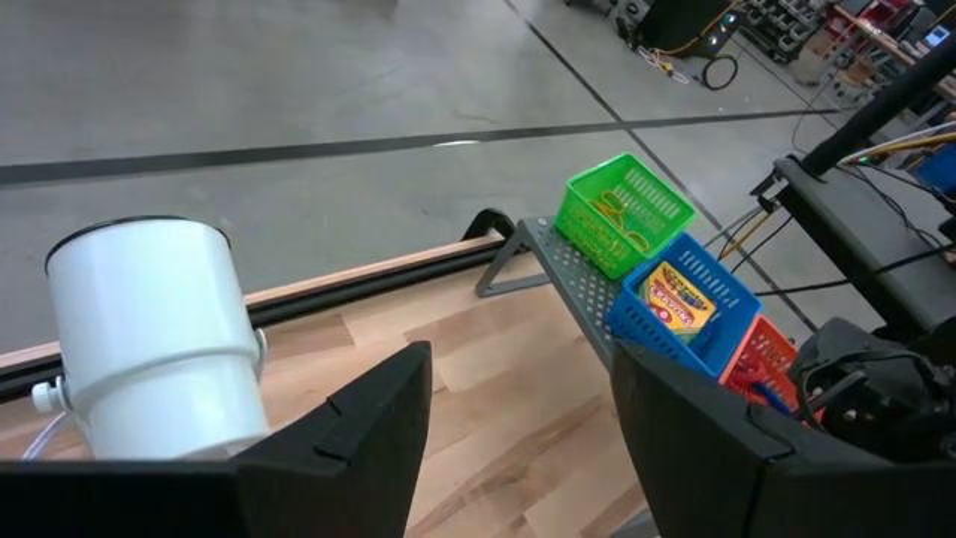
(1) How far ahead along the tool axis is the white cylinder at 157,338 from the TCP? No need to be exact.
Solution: 0.15 m.
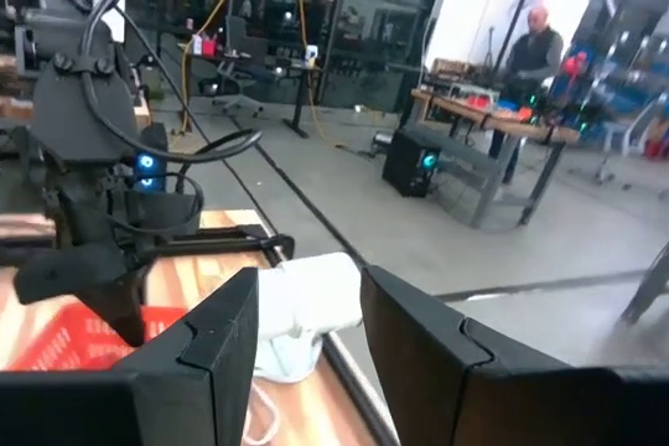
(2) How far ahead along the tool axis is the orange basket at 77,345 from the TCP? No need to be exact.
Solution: 0.19 m.
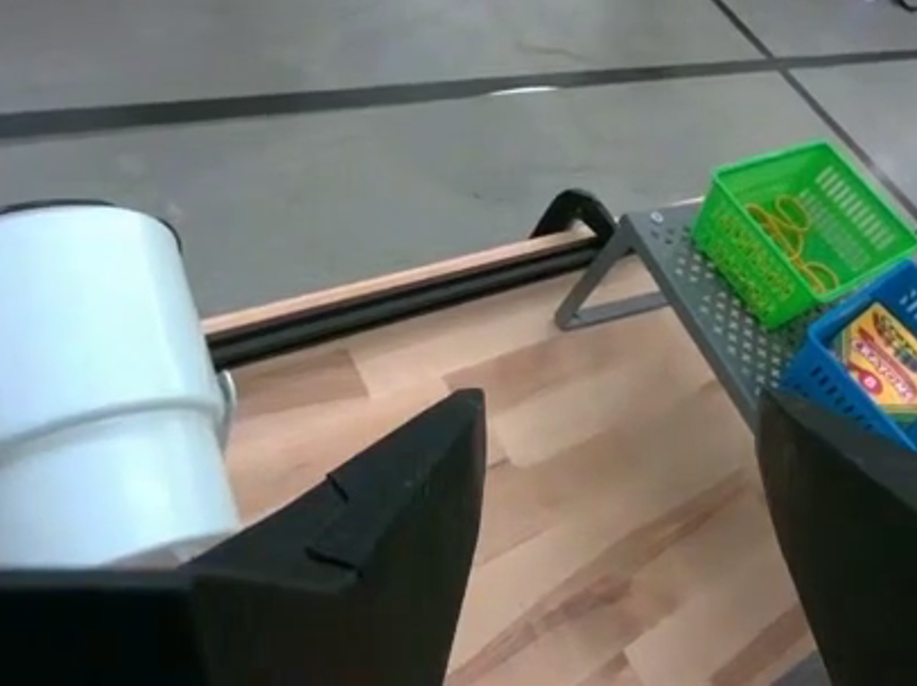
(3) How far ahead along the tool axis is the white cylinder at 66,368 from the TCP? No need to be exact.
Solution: 0.15 m.
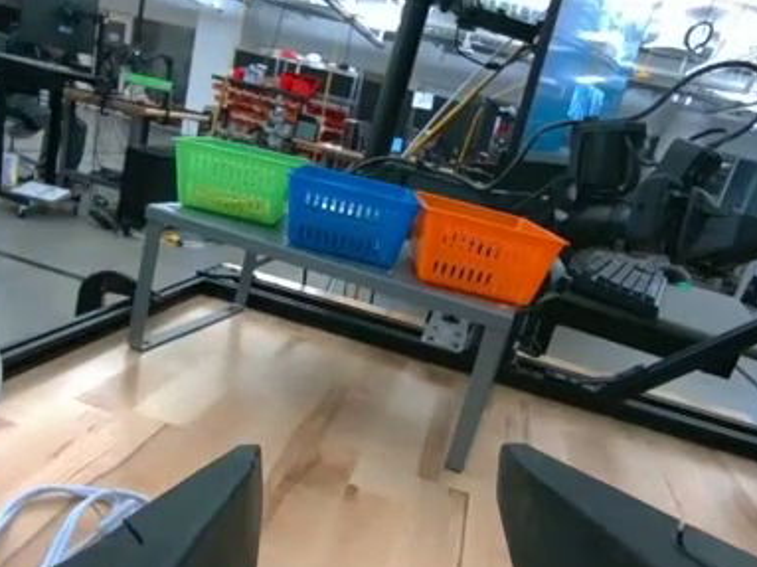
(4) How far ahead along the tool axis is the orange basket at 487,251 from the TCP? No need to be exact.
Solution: 0.40 m.
